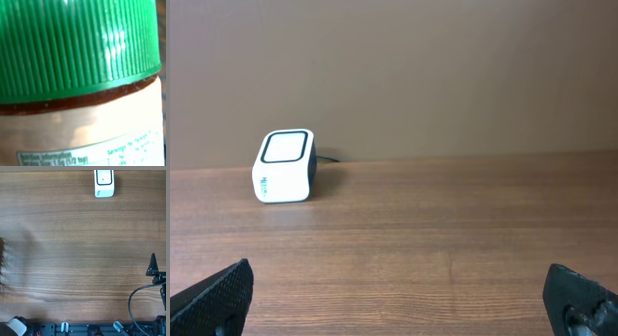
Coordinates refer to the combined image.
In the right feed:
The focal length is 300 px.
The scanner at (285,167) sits 17 in from the gripper's fingertips.
